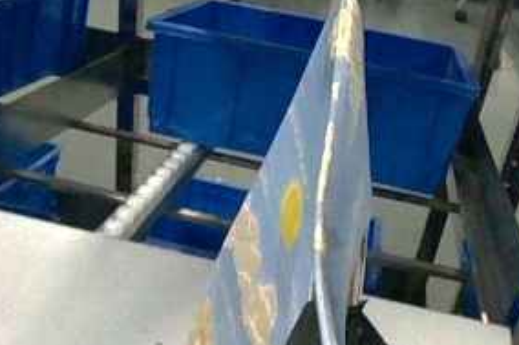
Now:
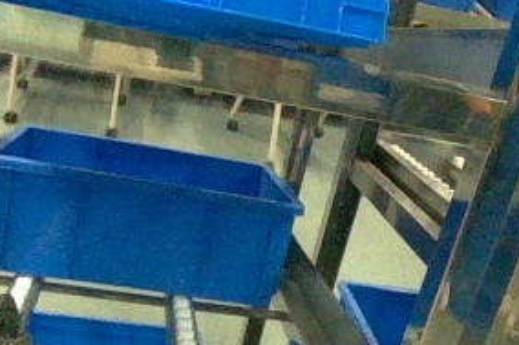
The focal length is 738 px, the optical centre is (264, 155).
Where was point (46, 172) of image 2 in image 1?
[207, 40]
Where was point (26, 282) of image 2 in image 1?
[188, 148]
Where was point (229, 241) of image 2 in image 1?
[393, 122]
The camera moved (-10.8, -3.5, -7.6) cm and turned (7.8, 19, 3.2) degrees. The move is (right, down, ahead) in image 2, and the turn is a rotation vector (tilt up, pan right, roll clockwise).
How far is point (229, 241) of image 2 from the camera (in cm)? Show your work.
In image 1: (393, 122)
Lens distortion: small
With the camera's turn undone = (393, 122) rotated by (-7.8, -19, -3.2) degrees = (147, 223)
Shift in x = 147 - 229 = -82 px
Pixels from centre = 147 - 264 = -117 px
Depth = (focal length * move right - pixels from centre * move ahead) / shift = (738 * (-10.8) - (-117) * (-7.6)) / (-82) = (-7970.4 - 889.2) / (-82) = -8859.6 / (-82) = 108.0 cm
